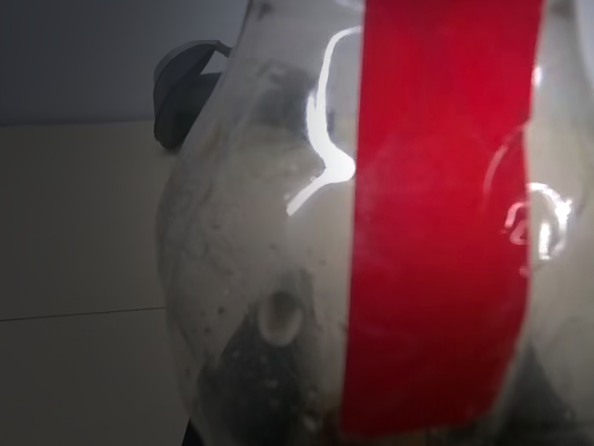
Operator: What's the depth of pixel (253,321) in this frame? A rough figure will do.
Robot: about 167 mm
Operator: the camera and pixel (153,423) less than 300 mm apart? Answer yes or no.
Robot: yes
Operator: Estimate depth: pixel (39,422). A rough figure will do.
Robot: about 209 mm
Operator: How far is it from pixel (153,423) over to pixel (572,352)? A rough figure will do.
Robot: about 176 mm
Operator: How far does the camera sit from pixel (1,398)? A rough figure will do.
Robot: about 224 mm
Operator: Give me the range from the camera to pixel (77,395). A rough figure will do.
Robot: about 221 mm
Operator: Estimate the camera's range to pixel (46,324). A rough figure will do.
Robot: about 273 mm
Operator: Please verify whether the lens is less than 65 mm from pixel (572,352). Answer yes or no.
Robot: no
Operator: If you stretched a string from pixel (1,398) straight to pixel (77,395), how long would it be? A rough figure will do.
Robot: about 38 mm
